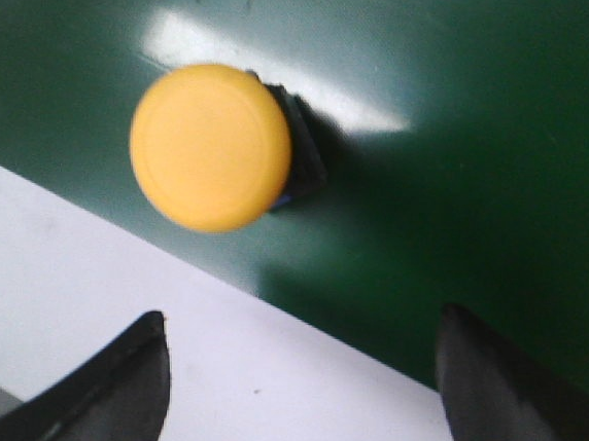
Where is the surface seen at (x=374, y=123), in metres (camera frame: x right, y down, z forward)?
(0.028, -0.034, 0.178)

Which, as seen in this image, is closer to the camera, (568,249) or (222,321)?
(568,249)

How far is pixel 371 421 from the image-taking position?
237mm

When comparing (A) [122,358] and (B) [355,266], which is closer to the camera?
(A) [122,358]

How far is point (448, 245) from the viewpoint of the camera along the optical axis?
0.588 ft

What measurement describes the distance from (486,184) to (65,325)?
216 millimetres

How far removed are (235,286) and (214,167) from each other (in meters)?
0.087

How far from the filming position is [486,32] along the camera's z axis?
16.7cm

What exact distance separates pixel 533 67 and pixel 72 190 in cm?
17.4

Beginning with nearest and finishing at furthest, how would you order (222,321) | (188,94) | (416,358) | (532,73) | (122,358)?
(122,358), (188,94), (532,73), (416,358), (222,321)

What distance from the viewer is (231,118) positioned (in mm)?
116

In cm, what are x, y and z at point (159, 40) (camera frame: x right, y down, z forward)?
(-5.0, -6.6, 18.6)

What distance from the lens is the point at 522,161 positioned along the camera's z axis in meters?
0.171

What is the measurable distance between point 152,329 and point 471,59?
0.437 ft

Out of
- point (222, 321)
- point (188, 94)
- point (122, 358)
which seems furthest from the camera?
point (222, 321)

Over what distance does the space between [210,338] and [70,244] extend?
3.41 inches

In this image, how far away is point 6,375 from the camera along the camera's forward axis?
27.4 cm

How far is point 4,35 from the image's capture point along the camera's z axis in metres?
0.197

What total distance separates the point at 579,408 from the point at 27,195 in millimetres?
263

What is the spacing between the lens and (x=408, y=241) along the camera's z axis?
0.181 meters

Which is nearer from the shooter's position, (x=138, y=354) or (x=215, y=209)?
(x=138, y=354)

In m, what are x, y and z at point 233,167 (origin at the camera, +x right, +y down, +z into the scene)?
(-0.014, -0.012, 0.118)

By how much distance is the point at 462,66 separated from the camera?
0.556ft
